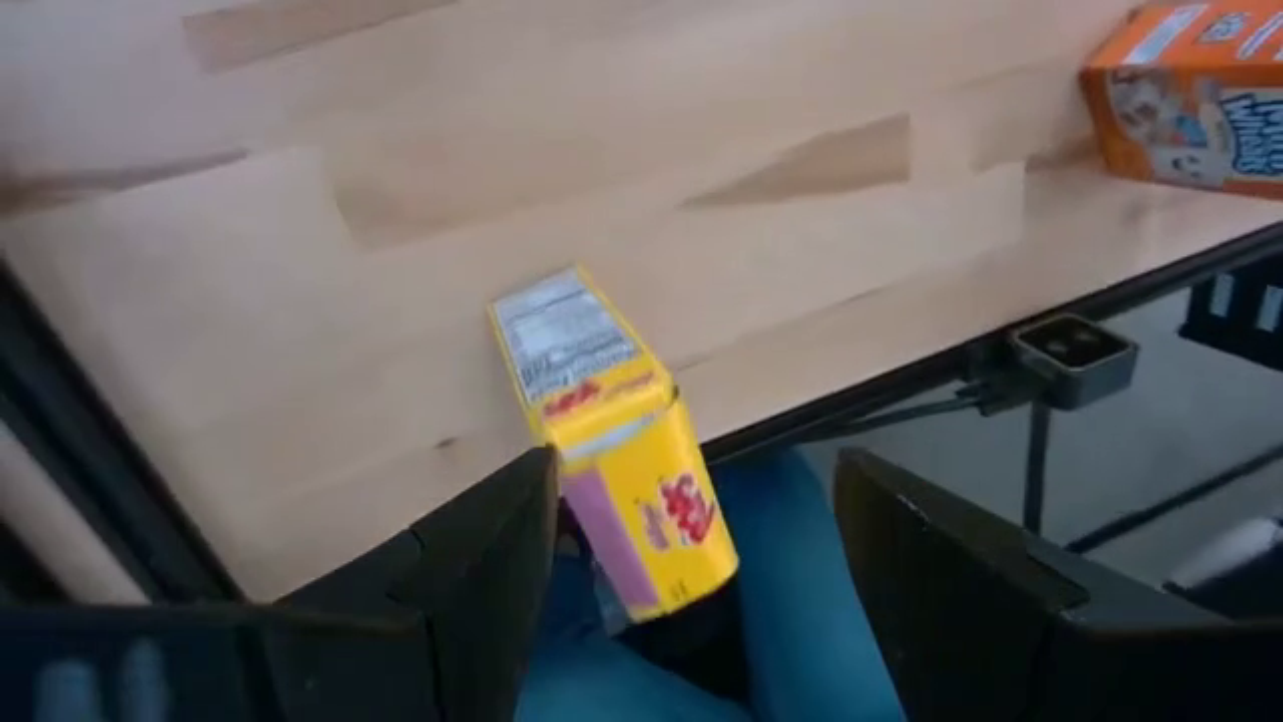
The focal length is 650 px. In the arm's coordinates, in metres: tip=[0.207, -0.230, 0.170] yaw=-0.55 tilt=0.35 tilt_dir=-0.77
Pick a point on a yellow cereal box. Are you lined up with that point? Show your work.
Yellow cereal box: at (598, 398)
Where the gripper would land: (521, 240)
Error right in the picture ≈ 0.000 m
Error up in the picture ≈ -0.017 m
Picture right, in the arm's axes = (cos(yaw), sin(yaw)) = (cos(-0.55), sin(-0.55)) = (0.853, -0.523)
Picture up, in the arm's axes = (-sin(yaw), cos(yaw)) = (0.523, 0.853)
Move = error right · picture right + error up · picture up = 0.000 · (0.853, -0.523) + (-0.017) · (0.523, 0.853) = (-0.009, -0.015) m
Goal = tip + move = (0.207, -0.230) + (-0.009, -0.015) = (0.198, -0.245) m
Distance to move = √((-0.009)² + (-0.015)²) = 0.017 m
Lined up (within 0.02 m)? 0.017 < 0.02, so yes
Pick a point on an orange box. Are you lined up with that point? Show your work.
Orange box: at (1183, 79)
Where the gripper would land: (521, 240)
Error right in the picture ≈ 0.277 m
Error up in the picture ≈ 0.061 m
Picture right, in the arm's axes = (cos(yaw), sin(yaw)) = (cos(-0.55), sin(-0.55)) = (0.853, -0.523)
Picture up, in the arm's axes = (-sin(yaw), cos(yaw)) = (0.523, 0.853)
Move = error right · picture right + error up · picture up = 0.277 · (0.853, -0.523) + 0.061 · (0.523, 0.853) = (0.268, -0.093) m
Goal = tip + move = (0.207, -0.230) + (0.268, -0.093) = (0.475, -0.323) m
Distance to move = √(0.268² + (-0.093)²) = 0.284 m
Lined up (within 0.02 m)? 0.284 ≥ 0.02, so no
